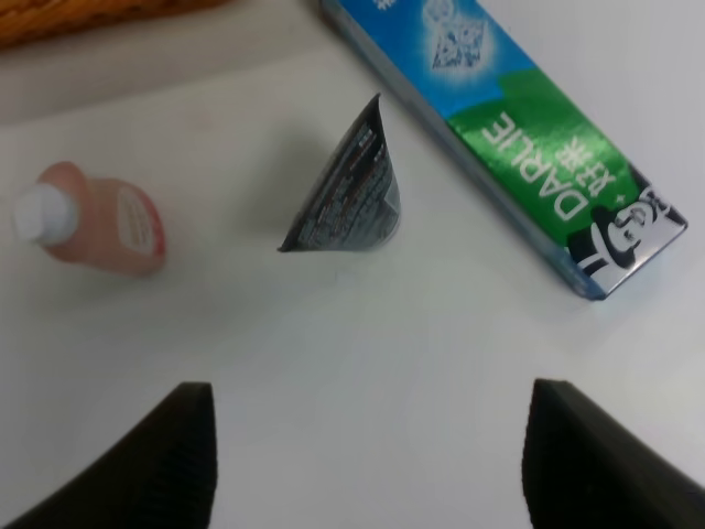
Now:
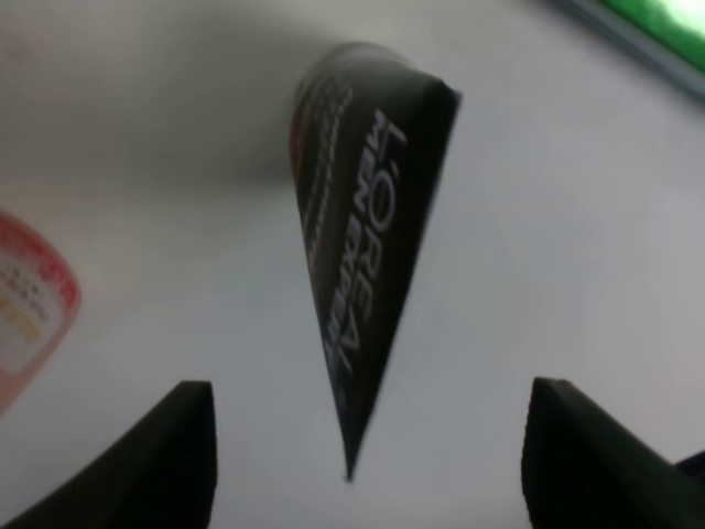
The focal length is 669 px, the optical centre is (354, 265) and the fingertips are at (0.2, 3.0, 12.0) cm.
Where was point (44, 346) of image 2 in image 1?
[138, 253]
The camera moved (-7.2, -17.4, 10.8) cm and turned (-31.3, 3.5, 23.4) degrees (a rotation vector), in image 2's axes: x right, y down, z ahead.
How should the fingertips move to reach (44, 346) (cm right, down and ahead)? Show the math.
Match in image 1: (138, 253)
Lens distortion: small
With the camera's turn undone = (138, 253) rotated by (31.3, -3.5, -23.4) degrees = (-8, -30)
Shift in y = -30 − 346 = -376 px
Pixels from centre = -30 − 265 = -295 px
Depth = (focal length × move down − pixels from centre × move ahead) ÷ shift = (669 × (-17.4) − (-295) × 10.8) ÷ (-376) = (-11640.6 − (-3186)) ÷ (-376) = -8454.6 ÷ (-376) = 22.5 cm
Right of the camera = (x − centre x) × depth ÷ focal length = (44 − 354) × 22.5 ÷ 669 = -10.4 cm
Down from the camera = (y − centre y) × depth ÷ focal length = (346 − 265) × 22.5 ÷ 669 = 2.7 cm
Offset = (right, down, depth) − fingertips = (-10.4, 2.7, 22.5) − (0.2, 3.0, 12.0) = (-10.6, -0.3, 10.5) cm
If I closed now, would that point be between the fingertips? no
